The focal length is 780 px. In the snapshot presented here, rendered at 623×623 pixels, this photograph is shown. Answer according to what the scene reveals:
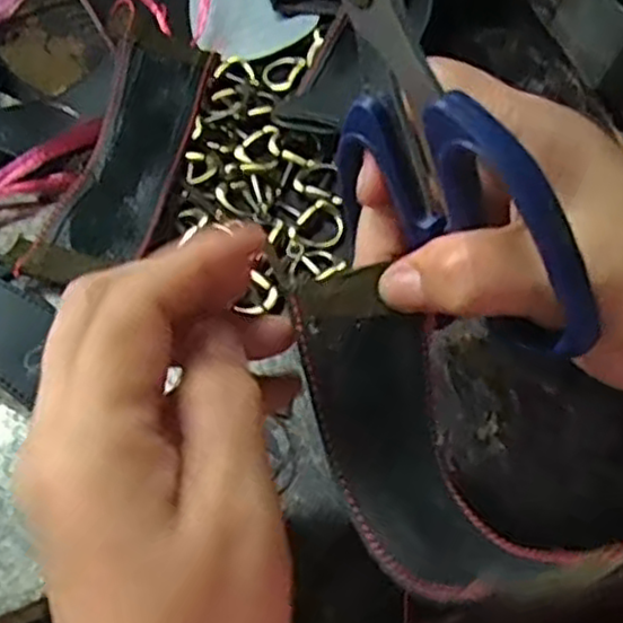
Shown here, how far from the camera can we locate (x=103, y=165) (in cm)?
32.9

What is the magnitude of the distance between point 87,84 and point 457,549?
29.0 centimetres

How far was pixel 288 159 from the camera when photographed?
0.357m

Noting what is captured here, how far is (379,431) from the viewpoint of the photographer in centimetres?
22.7

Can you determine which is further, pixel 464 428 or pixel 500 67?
pixel 500 67

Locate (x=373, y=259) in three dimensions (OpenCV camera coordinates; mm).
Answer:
(19, -16, 237)

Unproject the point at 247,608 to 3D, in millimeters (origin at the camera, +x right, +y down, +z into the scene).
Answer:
(-14, 65, 170)

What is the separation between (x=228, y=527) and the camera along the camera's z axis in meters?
0.169

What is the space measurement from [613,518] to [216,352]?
158 mm

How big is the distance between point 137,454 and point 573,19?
1120mm

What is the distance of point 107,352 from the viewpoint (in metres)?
0.171

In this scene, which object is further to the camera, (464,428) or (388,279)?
(464,428)

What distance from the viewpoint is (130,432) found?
16.7 cm

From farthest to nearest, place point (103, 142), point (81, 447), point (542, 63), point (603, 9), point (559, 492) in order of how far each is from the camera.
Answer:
1. point (603, 9)
2. point (542, 63)
3. point (103, 142)
4. point (559, 492)
5. point (81, 447)

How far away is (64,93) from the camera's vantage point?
0.388 m

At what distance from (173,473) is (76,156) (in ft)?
0.663

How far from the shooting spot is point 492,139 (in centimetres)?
19.1

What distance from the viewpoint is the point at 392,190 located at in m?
0.228

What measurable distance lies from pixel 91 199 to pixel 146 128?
1.84 inches

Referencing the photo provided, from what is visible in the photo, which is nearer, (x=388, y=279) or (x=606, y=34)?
(x=388, y=279)

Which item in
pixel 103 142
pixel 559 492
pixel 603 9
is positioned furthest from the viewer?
pixel 603 9

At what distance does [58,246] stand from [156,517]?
168 mm

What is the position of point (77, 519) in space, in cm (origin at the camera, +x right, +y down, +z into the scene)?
(-4.8, 4.3, 16.0)
